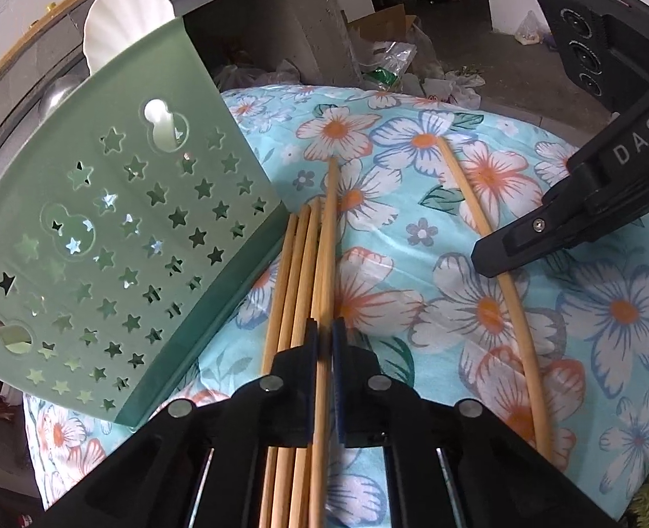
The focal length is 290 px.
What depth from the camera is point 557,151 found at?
0.495ft

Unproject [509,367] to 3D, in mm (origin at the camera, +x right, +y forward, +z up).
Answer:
(79, 102, -45)

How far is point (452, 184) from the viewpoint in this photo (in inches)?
6.41

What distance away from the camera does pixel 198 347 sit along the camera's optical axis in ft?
0.519

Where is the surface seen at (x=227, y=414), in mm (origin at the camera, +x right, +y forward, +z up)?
(-25, 66, -39)

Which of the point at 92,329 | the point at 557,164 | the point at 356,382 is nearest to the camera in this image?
the point at 356,382

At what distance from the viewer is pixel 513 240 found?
0.108 metres

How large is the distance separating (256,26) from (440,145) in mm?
648

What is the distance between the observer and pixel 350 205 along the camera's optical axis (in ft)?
0.588

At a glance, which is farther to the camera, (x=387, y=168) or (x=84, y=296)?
(x=387, y=168)

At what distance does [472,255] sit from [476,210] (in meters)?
0.033

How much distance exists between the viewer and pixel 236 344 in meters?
0.145

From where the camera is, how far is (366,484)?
94 millimetres

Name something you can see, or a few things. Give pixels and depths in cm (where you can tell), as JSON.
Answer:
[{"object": "green holder", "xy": [99, 247], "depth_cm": 9.9}, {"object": "flowered cloth", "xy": [610, 334]}]

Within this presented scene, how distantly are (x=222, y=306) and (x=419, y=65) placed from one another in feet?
4.705

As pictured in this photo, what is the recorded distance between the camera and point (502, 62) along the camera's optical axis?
1210 millimetres

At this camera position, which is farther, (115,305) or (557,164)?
(557,164)

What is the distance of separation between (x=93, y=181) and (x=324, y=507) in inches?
6.40
